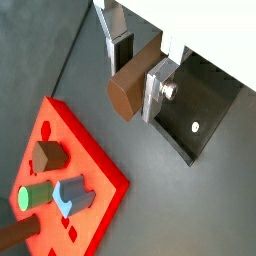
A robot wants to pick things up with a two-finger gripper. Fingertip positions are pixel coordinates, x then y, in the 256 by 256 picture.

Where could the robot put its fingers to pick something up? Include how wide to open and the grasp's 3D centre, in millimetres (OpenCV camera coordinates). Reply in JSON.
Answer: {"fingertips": [[37, 175], [40, 213]], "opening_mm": 54, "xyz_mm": [-167, 95, 302]}

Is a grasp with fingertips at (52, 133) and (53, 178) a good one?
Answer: Yes

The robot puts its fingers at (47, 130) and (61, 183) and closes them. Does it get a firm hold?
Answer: Yes

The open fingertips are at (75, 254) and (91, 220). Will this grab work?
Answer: No

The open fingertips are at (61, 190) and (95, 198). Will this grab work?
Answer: Yes

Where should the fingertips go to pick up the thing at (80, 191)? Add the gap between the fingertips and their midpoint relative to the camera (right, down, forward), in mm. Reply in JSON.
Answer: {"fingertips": [[68, 167], [85, 223]], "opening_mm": 74, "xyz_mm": [-79, 80, 256]}

